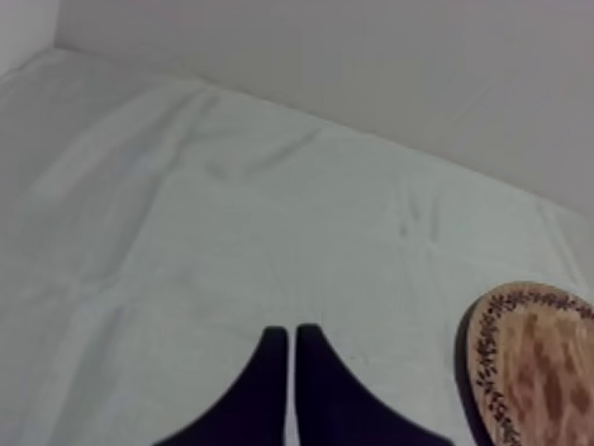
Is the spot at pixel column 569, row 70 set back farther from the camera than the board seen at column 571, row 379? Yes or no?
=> Yes
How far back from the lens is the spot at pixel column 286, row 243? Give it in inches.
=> 17in
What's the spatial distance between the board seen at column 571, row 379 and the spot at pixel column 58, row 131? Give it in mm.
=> 565mm
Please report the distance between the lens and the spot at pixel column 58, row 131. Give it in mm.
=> 478mm
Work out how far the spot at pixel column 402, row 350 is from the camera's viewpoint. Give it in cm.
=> 37cm
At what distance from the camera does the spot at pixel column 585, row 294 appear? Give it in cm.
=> 50cm
